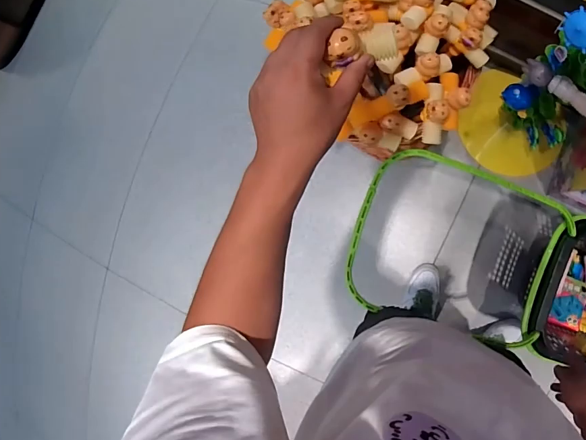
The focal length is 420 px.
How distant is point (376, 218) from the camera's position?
4.342 feet

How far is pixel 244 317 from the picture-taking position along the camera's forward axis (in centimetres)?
36.2

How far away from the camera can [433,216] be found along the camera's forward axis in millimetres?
1282

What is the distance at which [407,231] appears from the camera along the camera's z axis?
1304 mm

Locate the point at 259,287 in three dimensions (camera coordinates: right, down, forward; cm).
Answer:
(-3.1, 5.8, 36.6)

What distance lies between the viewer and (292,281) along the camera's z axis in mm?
1420

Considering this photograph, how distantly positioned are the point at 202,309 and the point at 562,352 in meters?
0.874

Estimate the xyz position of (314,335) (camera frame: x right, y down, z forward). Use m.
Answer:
(0.067, 0.379, 1.350)

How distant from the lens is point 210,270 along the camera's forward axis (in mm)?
377

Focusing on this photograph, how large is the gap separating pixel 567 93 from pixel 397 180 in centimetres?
74.5

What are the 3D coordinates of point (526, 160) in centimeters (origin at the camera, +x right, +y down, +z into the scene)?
(72.3, -21.3, 116.4)

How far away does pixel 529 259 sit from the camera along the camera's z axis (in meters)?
1.181

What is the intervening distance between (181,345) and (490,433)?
0.891ft

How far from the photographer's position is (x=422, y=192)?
1300 mm

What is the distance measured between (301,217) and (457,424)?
119.1 cm

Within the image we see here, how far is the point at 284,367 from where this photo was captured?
4.509ft
